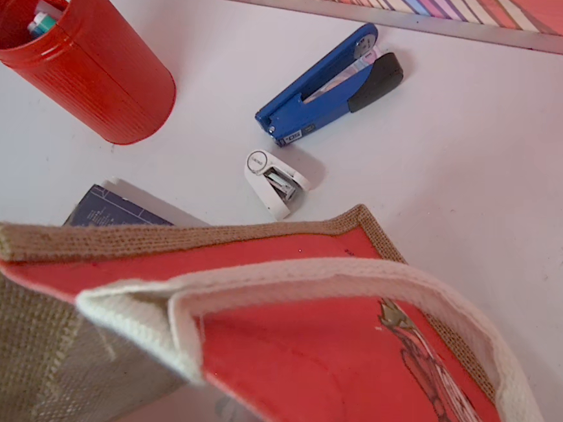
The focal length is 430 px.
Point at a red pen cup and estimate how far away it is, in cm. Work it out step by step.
Location: (90, 64)
Opposite edges: (38, 88), (121, 16)
Span in pixels = √((121 − 38)² + (88 − 16)²) = 110 px
Actual span ≈ 9.9 cm
Distance from the camera = focal length × actual span / span in pixels = 430 × 9.9 / 110 = 38.7 cm
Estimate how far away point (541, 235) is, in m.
0.38
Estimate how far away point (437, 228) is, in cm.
40.3
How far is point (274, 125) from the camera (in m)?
0.45
